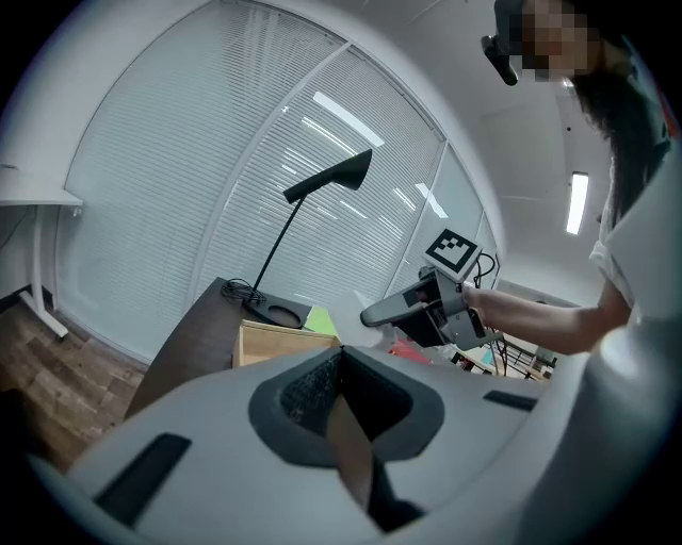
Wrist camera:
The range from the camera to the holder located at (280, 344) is 0.314 m.
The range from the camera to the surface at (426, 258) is 0.194 m.
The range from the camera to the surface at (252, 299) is 0.472 m.
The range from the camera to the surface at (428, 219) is 1.140 m.
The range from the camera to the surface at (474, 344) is 0.157 m.
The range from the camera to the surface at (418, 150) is 0.948 m.
